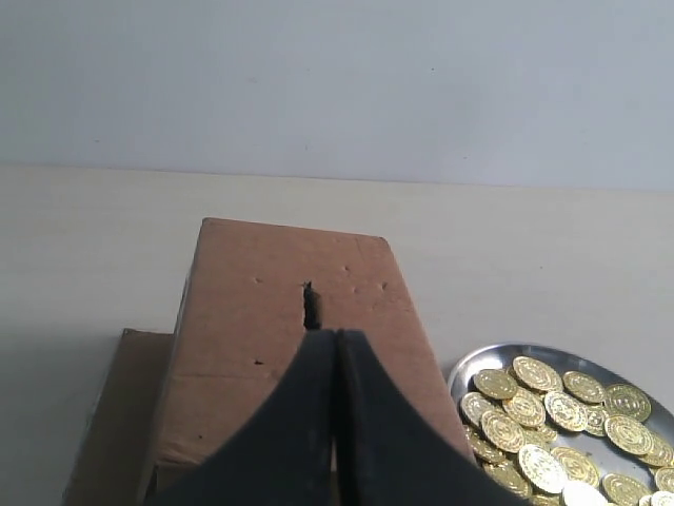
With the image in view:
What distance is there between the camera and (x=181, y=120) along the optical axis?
61.5cm

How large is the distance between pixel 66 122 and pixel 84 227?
149 millimetres

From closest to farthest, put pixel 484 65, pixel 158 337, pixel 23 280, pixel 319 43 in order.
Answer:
pixel 158 337 < pixel 23 280 < pixel 319 43 < pixel 484 65

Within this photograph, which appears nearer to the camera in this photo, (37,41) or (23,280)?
(23,280)

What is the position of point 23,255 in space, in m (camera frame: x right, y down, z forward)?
(-0.268, 0.022, 0.452)

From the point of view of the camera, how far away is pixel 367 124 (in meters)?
0.683

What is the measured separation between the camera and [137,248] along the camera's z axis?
49.1cm

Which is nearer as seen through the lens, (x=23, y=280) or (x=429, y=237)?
(x=23, y=280)

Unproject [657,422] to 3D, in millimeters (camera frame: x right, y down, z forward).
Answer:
(249, 149, 404)

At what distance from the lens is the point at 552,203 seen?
2.567 feet

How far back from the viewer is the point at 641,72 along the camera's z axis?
2.471ft

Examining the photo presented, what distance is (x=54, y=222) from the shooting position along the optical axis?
1.651 feet

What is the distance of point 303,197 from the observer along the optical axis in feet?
2.130

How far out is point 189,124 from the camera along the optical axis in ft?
2.033

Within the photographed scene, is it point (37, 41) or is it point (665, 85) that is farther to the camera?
point (665, 85)

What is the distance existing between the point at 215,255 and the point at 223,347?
80 mm

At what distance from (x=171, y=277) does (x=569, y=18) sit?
588 millimetres

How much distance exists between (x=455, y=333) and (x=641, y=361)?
6.97 inches

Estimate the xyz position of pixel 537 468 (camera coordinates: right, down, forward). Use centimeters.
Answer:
(13.3, 15.7, 34.4)

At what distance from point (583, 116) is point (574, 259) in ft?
0.842

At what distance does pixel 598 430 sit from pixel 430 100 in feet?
1.454

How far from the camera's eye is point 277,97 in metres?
0.630

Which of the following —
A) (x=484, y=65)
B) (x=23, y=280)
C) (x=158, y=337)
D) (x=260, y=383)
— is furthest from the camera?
(x=484, y=65)
